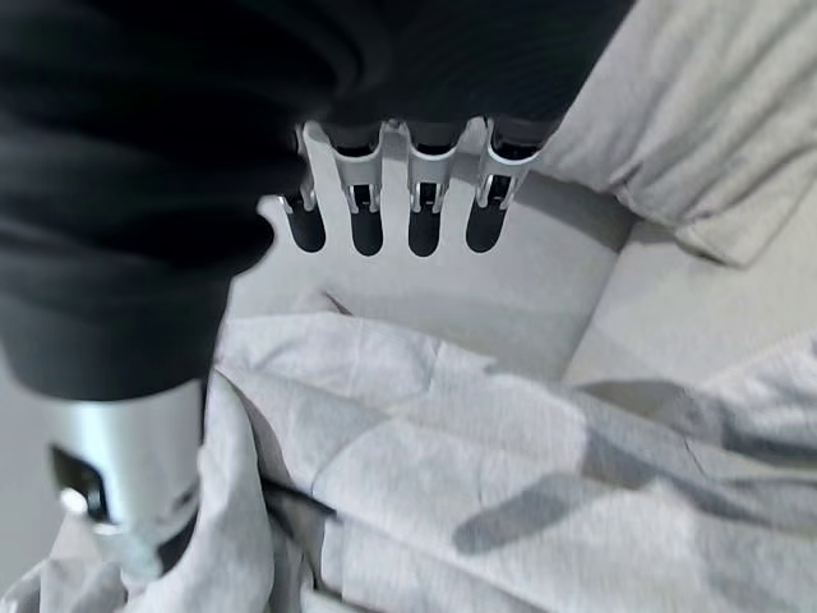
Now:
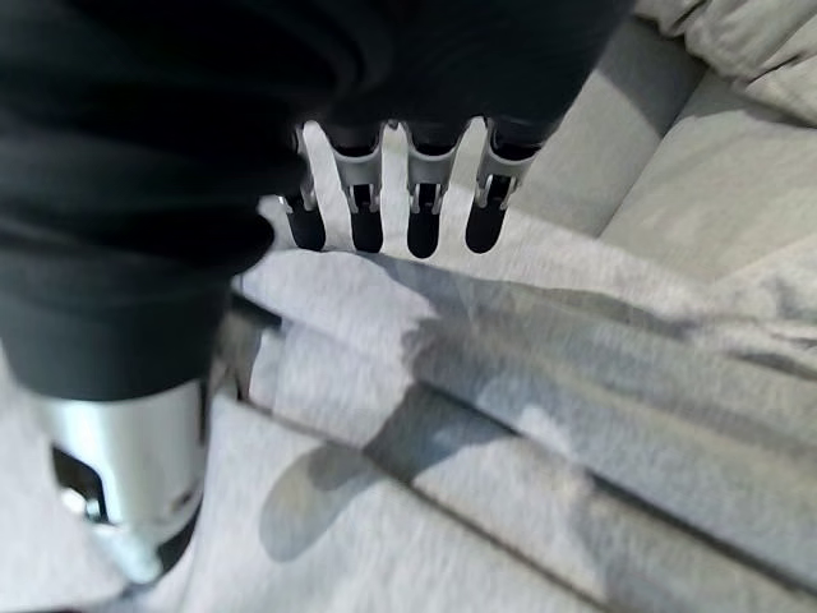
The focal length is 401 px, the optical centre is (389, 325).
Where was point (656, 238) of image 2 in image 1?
[625, 351]
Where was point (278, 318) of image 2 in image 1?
[333, 510]
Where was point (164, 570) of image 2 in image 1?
on the gripper
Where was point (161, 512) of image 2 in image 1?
on the gripper
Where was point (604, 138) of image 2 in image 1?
[568, 264]
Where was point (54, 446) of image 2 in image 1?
on the gripper
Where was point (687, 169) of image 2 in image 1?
[640, 291]
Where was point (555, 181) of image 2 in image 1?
[534, 303]
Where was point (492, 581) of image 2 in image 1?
out of view
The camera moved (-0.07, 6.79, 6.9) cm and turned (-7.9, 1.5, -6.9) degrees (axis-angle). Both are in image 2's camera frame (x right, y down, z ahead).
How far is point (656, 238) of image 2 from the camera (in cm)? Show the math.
Match in image 1: (625, 351)
Lens distortion: small
With the camera's turn undone = (625, 351) rotated by (7.9, -1.5, 6.9) degrees = (609, 323)
Disparity in y = 323 - 238 = 85 px
Pixels from centre = 323 - 325 = -2 px
Depth = (focal length · move down - pixels from centre · move ahead) / disparity = (401 · 6.79 - (-2) · 6.9) / 85 = (2722.79 - (-13.8)) / 85 = 2736.59 / 85 = 32.2 cm
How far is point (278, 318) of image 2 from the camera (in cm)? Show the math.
Match in image 1: (333, 510)
Lens distortion: small
With the camera's turn undone = (333, 510) rotated by (7.9, -1.5, 6.9) degrees = (308, 439)
Disparity in y = 439 - 318 = 121 px
Pixels from centre = 439 - 325 = 114 px
Depth = (focal length · move down - pixels from centre · move ahead) / disparity = (401 · 6.79 - 114 · 6.9) / 121 = (2722.79 - 786.6) / 121 = 1936.19 / 121 = 16.0 cm
